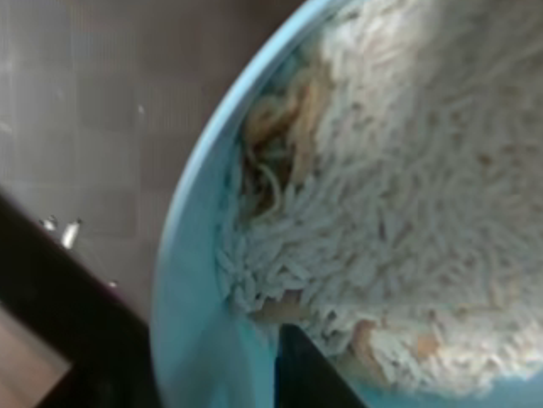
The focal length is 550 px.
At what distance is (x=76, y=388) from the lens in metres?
0.074

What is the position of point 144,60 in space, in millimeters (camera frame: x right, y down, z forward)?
(-25, -29, 106)

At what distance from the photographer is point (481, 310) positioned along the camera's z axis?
0.397 feet

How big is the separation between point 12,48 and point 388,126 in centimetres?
7.4

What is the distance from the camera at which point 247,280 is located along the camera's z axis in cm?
11.0

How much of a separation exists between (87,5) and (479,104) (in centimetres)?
7.6

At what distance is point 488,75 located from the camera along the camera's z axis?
103mm

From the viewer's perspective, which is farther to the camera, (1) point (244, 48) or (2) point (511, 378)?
(2) point (511, 378)

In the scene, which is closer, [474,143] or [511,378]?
[474,143]

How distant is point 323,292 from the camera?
11.4cm

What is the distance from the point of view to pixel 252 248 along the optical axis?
10.8 cm

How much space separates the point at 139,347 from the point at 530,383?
0.087 meters

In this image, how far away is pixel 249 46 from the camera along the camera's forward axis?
10.8cm

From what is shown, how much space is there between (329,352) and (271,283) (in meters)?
0.022

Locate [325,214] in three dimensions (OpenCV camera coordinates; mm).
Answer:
(10, 2, 108)

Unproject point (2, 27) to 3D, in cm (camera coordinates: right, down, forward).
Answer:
(-5.2, -3.4, 9.9)

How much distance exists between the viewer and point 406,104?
10.3 cm

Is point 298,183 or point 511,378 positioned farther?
point 511,378

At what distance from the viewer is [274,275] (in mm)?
111

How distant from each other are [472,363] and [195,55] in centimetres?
8.7

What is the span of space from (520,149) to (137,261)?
0.081 metres
